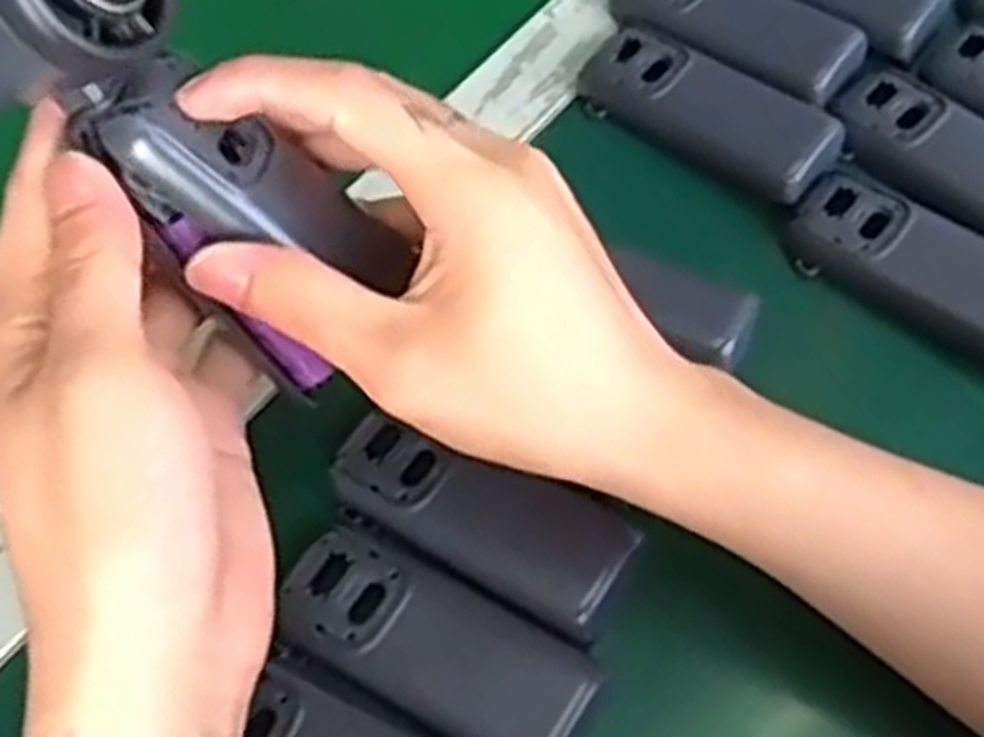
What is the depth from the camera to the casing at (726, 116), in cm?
48.9
